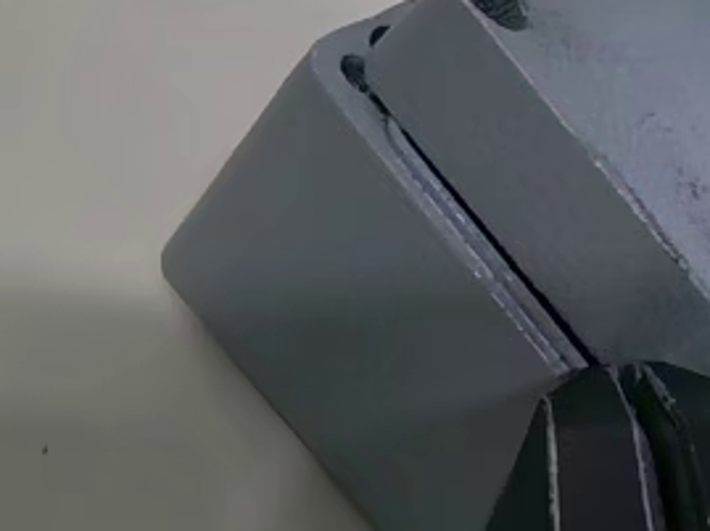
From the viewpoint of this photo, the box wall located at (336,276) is 111 millimetres away.
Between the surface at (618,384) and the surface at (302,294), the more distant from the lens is the surface at (302,294).
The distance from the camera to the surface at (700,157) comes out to 105 millimetres.
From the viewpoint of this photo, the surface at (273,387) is 119 millimetres away.
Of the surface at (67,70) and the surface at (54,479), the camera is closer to the surface at (54,479).
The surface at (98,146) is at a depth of 119 millimetres.
